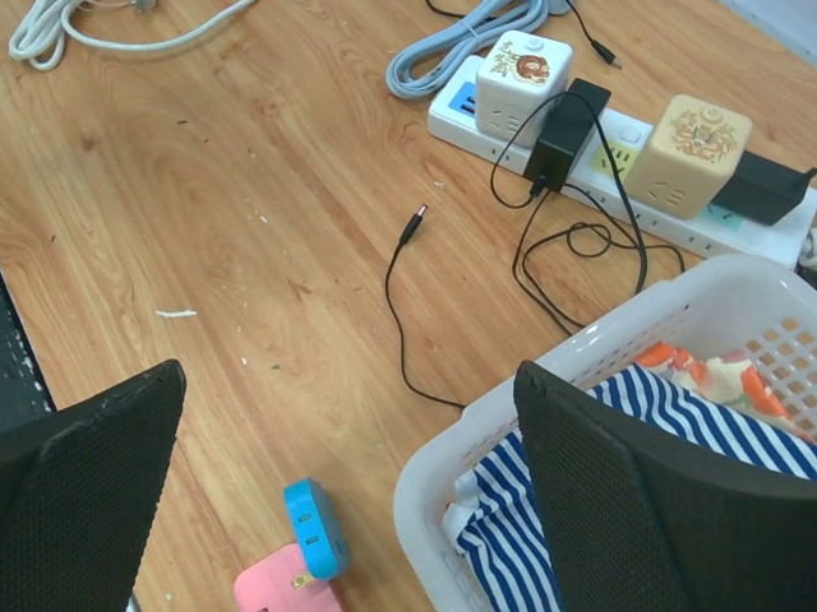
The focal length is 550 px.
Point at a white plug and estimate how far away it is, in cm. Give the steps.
Pixel: (522, 75)
Endpoints: (478, 73), (550, 97)
Size in the image = sqrt((550 - 478)^2 + (97 - 73)^2) = 76 px
Physical size ≈ 5.5 cm
Distance from the camera = focal length * physical size / size in the image = 550 * 5.5 / 76 = 39.8 cm
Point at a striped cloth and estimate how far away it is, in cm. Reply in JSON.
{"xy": [492, 519], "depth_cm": 29.8}
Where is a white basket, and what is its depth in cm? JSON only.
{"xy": [737, 305], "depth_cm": 32.1}
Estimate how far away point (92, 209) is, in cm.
48.4
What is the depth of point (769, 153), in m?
0.46
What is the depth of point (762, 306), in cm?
31.5
